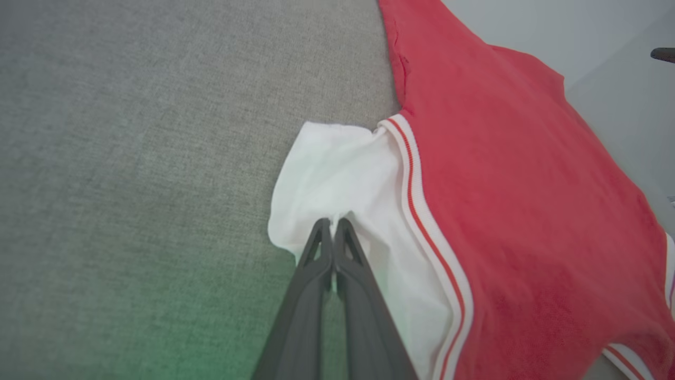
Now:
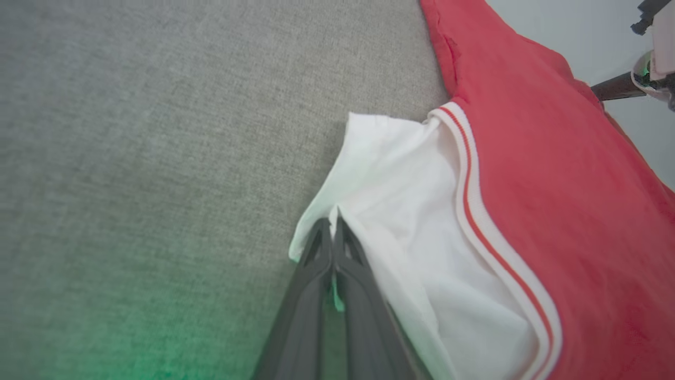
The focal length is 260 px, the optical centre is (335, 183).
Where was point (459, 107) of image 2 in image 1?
[405, 119]
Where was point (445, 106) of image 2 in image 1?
[392, 118]
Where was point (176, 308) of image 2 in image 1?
[163, 280]
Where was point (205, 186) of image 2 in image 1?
[186, 188]
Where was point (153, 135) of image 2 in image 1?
[146, 152]
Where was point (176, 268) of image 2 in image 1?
[164, 250]
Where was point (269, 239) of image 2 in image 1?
[236, 228]
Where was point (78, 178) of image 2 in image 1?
[91, 186]
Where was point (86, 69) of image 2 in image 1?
[94, 104]
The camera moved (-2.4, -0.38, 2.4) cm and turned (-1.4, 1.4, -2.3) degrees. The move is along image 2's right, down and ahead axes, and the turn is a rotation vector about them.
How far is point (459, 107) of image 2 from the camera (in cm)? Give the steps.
Match in image 1: (405, 119)
Lens distortion: small
Without the rotation = (405, 119) rotated by (1.4, -1.4, 2.3) degrees = (401, 115)
Shift in x = 401 - 459 = -58 px
Pixels from centre = 401 - 335 = 66 px
Depth = (focal length * move right - pixels from centre * move ahead) / shift = (260 * (-2.4) - 66 * 2.4) / (-58) = (-624 - 158.4) / (-58) = -782.4 / (-58) = 13.5 cm
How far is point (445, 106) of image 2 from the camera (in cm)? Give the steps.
Match in image 1: (392, 118)
Lens distortion: small
Without the rotation = (392, 118) rotated by (1.4, -1.4, 2.3) degrees = (388, 114)
Shift in x = 388 - 445 = -57 px
Pixels from centre = 388 - 335 = 53 px
Depth = (focal length * move right - pixels from centre * move ahead) / shift = (260 * (-2.4) - 53 * 2.4) / (-57) = (-624 - 127.2) / (-57) = -751.2 / (-57) = 13.2 cm
